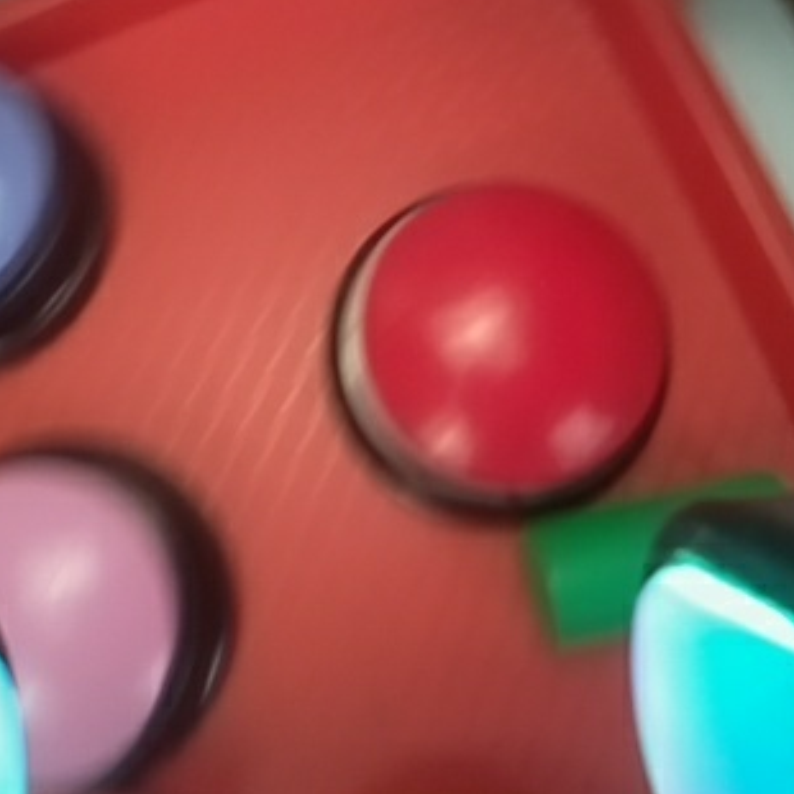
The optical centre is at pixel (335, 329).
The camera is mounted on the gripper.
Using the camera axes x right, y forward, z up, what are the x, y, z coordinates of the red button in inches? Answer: 1.5, 7.6, 0.0
